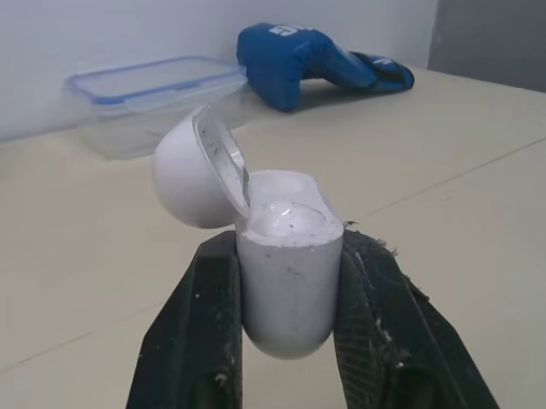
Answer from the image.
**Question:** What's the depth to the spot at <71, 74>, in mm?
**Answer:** Approximately 557 mm

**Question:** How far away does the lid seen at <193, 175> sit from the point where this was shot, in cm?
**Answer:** Approximately 7.6 cm

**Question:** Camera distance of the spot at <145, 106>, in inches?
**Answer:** Approximately 18.4 in

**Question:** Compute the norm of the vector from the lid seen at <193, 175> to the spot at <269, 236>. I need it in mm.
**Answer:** Approximately 18 mm

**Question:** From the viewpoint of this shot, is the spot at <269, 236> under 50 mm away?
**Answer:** No

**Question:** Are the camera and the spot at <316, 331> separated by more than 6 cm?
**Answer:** Yes

